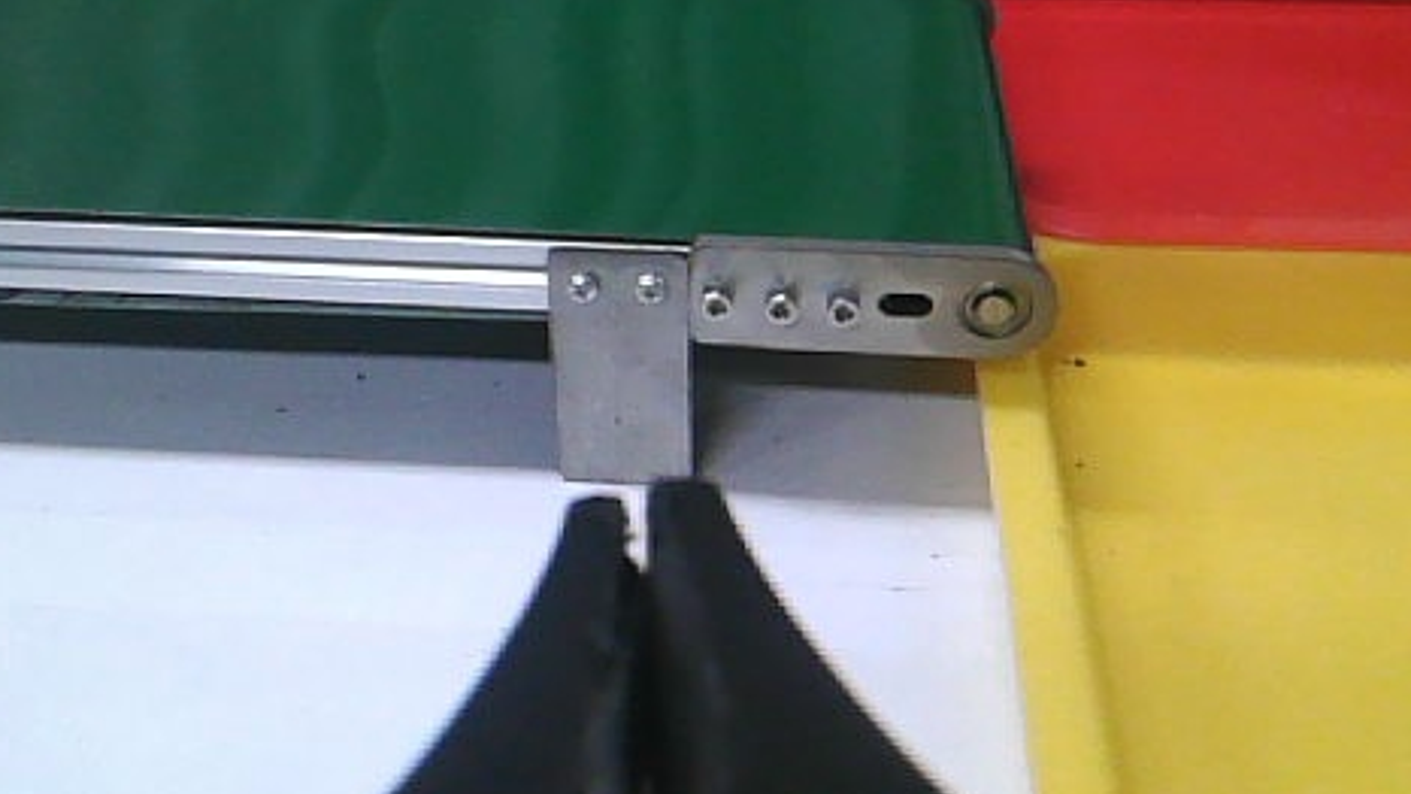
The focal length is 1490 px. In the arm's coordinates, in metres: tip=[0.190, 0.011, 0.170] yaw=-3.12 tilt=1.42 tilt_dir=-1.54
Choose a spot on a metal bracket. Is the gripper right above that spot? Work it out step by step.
Metal bracket: at (622, 353)
Where the gripper would land: below the image
Offset right in the image ≈ -0.014 m
Offset up in the image ≈ 0.202 m
Image right, in the arm's axes = (cos(yaw), sin(yaw)) = (cos(-3.12), sin(-3.12)) = (-1.000, -0.022)
Image up, in the arm's axes = (-sin(yaw), cos(yaw)) = (0.022, -1.000)
Move = offset right · image right + offset up · image up = -0.014 · (-1.000, -0.022) + 0.202 · (0.022, -1.000) = (0.018, -0.202) m
New position = tip + move = (0.190, 0.011) + (0.018, -0.202) = (0.208, -0.191) m
Distance to move = √(0.018² + (-0.202)²) = 0.203 m
Lined up (within 0.02 m)? 0.203 ≥ 0.02, so no
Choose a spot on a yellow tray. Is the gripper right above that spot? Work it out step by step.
Yellow tray: at (1300, 483)
Where the gripper would land: below the image
Offset right in the image ≈ 0.146 m
Offset up in the image ≈ 0.196 m
Image right, in the arm's axes = (cos(yaw), sin(yaw)) = (cos(-3.12), sin(-3.12)) = (-1.000, -0.022)
Image up, in the arm's axes = (-sin(yaw), cos(yaw)) = (0.022, -1.000)
Move = offset right · image right + offset up · image up = 0.146 · (-1.000, -0.022) + 0.196 · (0.022, -1.000) = (-0.142, -0.199) m
New position = tip + move = (0.190, 0.011) + (-0.142, -0.199) = (0.048, -0.188) m
Distance to move = √((-0.142)² + (-0.199)²) = 0.244 m
Lined up (within 0.02 m)? 0.244 ≥ 0.02, so no
